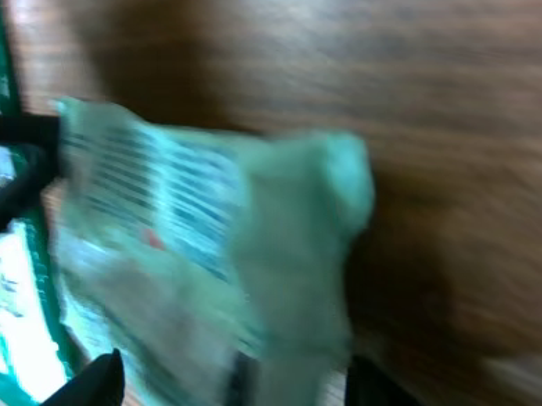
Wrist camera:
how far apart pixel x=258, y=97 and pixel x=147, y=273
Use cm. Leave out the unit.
4.9
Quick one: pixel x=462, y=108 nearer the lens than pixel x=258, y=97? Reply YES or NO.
YES
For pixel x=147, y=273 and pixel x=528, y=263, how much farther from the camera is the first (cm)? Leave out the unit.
3.0
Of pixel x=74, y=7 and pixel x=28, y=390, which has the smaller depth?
pixel x=74, y=7
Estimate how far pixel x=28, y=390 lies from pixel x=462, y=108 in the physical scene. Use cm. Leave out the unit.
26.8
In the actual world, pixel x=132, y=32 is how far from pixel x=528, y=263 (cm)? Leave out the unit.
11.3
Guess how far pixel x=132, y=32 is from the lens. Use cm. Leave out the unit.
12.7
